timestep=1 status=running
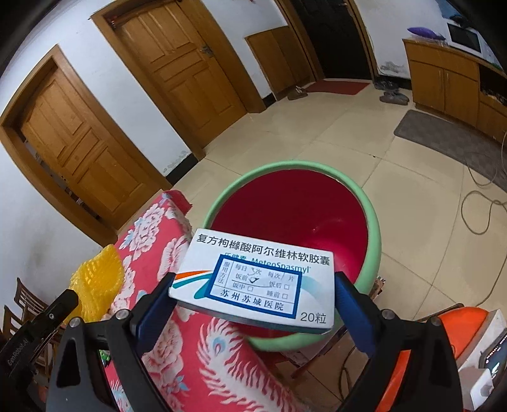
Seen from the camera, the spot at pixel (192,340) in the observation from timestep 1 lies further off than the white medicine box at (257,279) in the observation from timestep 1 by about 6.8 cm.
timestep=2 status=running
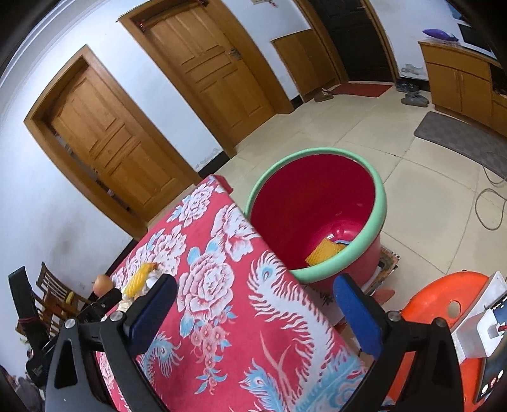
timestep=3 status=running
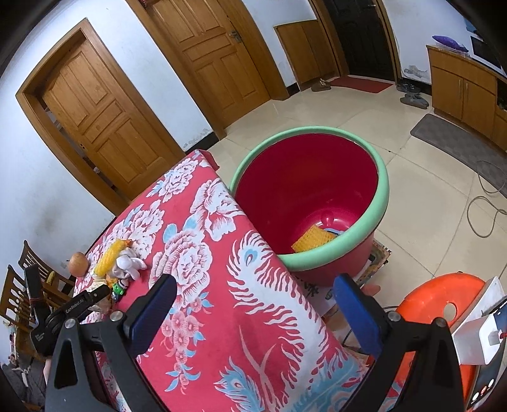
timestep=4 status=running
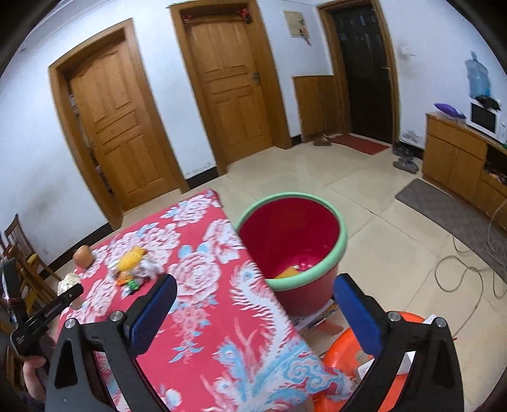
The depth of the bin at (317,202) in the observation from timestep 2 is 42.7 cm.
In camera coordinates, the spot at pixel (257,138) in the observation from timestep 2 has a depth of 192.8 cm.
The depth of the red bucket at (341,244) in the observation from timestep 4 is 30.7 cm.
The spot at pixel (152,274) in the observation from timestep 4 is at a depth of 31.9 cm.
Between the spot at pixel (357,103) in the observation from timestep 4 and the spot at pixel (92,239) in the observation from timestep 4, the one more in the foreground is the spot at pixel (92,239) in the observation from timestep 4.
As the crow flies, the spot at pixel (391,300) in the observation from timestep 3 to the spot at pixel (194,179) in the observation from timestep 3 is 69.3 cm.
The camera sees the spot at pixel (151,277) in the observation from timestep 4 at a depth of 33.0 cm.
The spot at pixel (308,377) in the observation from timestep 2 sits 12.8 cm from the camera.
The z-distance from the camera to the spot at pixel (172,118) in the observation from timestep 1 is 147.5 cm.
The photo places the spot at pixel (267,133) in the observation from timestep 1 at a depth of 155.0 cm.
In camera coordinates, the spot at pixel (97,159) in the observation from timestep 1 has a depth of 138.0 cm.
